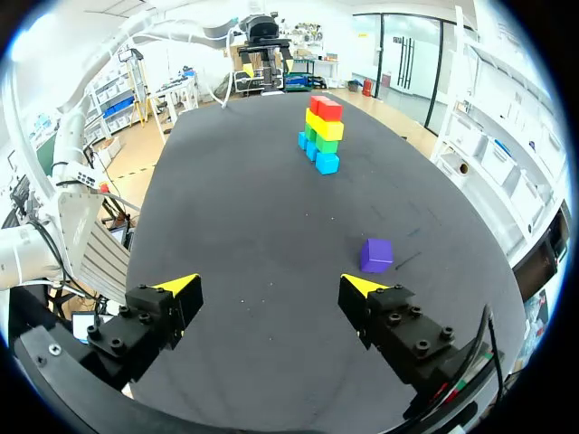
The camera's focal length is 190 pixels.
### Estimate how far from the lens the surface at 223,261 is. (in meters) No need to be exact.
0.22 meters.

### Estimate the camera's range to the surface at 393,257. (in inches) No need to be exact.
8 inches.

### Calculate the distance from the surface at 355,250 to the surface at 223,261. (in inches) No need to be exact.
7 inches.

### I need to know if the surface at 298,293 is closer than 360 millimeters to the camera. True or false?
True.

